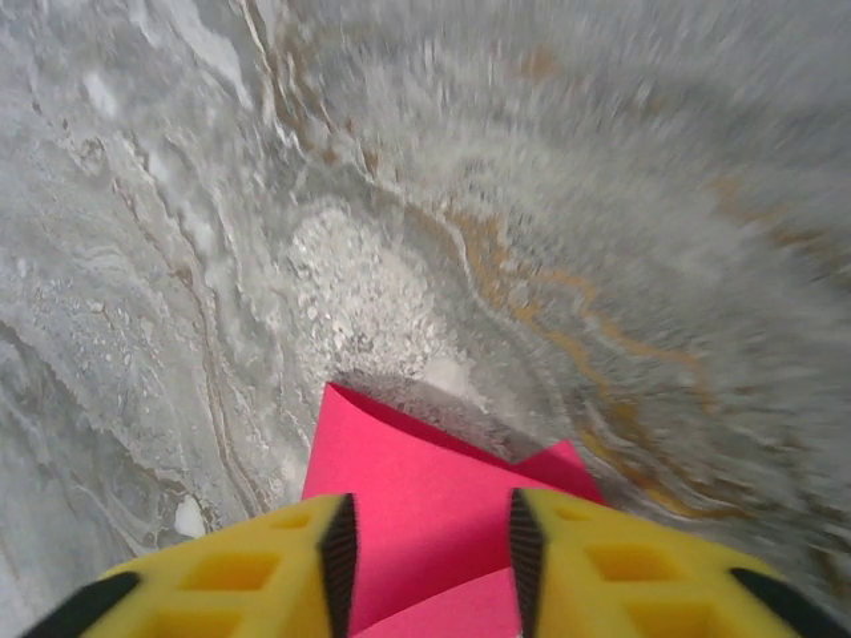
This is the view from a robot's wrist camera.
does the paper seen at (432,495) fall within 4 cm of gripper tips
Yes.
